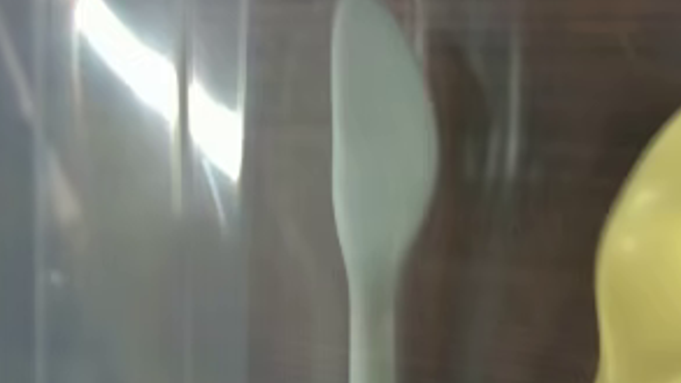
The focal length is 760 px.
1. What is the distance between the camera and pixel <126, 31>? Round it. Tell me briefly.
Judging by eye, pixel <126, 31> is 19 centimetres from the camera.
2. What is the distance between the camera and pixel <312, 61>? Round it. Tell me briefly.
Judging by eye, pixel <312, 61> is 17 centimetres from the camera.
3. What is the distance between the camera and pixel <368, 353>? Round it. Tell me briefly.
Judging by eye, pixel <368, 353> is 17 centimetres from the camera.
